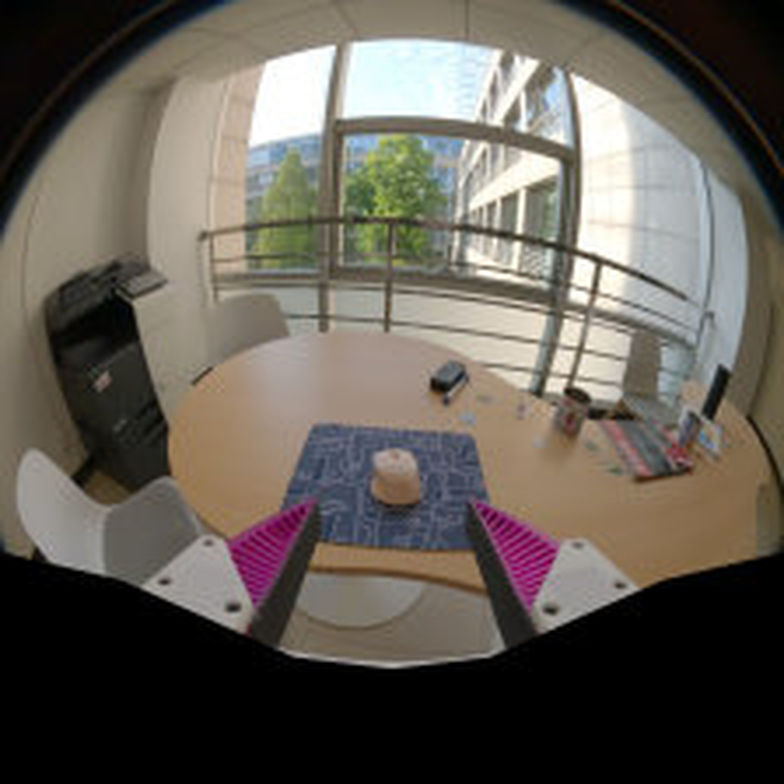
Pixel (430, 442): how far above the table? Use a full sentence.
Measured up from the table, pixel (430, 442) is at 0 millimetres.
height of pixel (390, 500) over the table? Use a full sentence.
Measured up from the table, pixel (390, 500) is at 18 millimetres.
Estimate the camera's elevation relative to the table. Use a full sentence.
The lens's height over the table is 360 millimetres.
